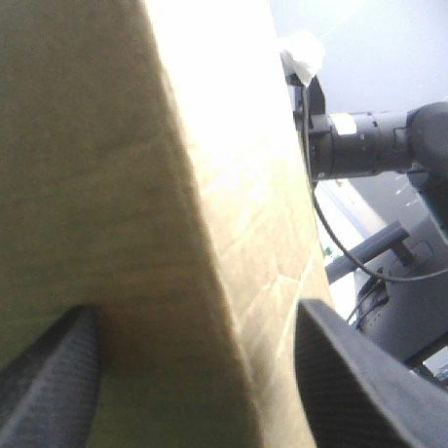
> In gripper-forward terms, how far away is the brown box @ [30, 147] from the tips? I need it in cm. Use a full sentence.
The brown box @ [30, 147] lies ahead of the gripper tips, along the gripper axis, by 0.5 cm.
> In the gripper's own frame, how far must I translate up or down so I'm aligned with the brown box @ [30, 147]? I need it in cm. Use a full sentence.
The gripper's vertical error to the brown box @ [30, 147], expressed in its own frame, is 4.7 cm up.
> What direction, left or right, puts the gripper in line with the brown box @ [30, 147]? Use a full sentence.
Aligning the TCP with the brown box @ [30, 147] requires a shift to the left.
